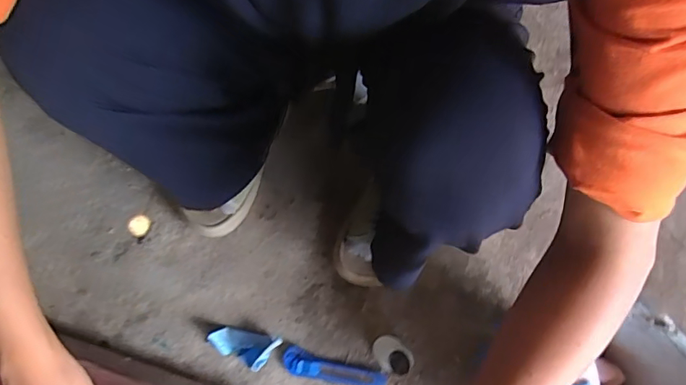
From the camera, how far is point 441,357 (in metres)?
0.630

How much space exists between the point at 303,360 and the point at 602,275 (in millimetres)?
422

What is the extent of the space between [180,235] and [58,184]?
0.634ft

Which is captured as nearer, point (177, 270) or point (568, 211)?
point (568, 211)

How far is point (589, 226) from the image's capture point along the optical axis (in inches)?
11.67

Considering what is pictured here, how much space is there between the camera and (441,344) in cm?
63.2

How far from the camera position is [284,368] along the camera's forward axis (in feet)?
2.032

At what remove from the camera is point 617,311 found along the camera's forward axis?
0.962ft

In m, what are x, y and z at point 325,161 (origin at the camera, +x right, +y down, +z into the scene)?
(-0.026, -0.046, 0.681)

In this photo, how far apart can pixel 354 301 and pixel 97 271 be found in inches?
14.13

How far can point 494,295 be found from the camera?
64.5cm

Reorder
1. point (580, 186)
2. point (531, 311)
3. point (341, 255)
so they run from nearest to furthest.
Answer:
point (580, 186), point (531, 311), point (341, 255)

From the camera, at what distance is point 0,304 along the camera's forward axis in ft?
1.023

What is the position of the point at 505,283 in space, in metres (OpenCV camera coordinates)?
(0.223, 0.126, 0.650)

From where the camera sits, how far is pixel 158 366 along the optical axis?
2.035 feet

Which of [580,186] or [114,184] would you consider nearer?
[580,186]

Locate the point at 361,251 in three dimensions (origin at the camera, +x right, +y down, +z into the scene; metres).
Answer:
(0.024, 0.077, 0.608)

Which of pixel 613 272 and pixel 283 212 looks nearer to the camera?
pixel 613 272

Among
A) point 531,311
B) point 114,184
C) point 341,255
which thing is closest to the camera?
point 531,311

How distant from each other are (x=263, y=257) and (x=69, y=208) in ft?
0.950

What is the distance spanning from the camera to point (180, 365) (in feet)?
2.047

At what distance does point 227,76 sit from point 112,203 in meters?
0.370

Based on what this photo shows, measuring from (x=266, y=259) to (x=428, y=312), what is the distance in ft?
0.767
